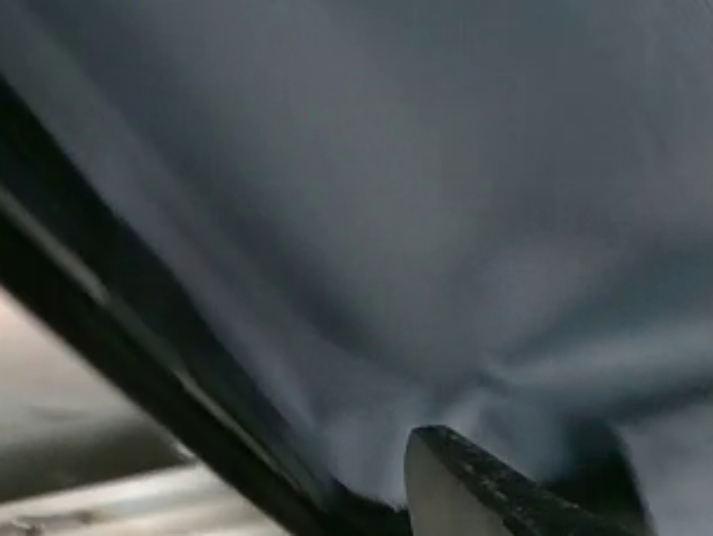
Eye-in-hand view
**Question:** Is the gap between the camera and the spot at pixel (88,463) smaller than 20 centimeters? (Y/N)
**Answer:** N

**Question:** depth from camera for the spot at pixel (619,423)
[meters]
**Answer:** That's 0.310 meters.

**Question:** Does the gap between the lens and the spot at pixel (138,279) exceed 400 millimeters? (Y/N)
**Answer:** N

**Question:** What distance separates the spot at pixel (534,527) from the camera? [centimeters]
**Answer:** It's about 9.9 centimeters away.

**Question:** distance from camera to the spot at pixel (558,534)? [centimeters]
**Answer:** Around 9.8 centimeters.

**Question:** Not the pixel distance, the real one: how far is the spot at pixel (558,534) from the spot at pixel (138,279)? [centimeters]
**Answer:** Just about 9.9 centimeters.

